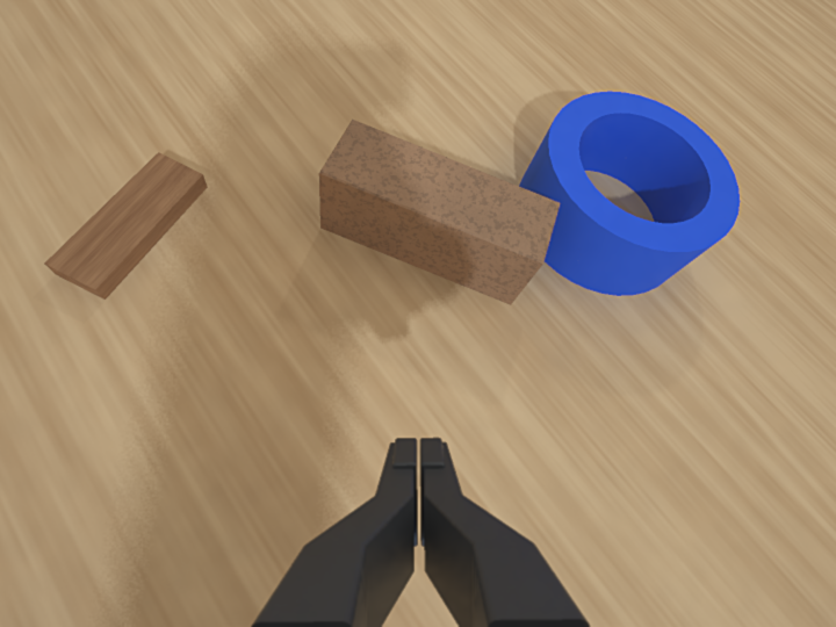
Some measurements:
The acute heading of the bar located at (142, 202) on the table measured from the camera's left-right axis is 65°.
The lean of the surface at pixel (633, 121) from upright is 1°.
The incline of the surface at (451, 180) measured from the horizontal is 0°.
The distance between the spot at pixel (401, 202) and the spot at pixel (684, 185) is 0.18 metres.
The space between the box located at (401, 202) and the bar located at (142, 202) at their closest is 0.07 metres.
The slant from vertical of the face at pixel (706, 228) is 90°.
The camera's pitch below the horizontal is 63°.
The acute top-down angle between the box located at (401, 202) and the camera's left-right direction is 20°.
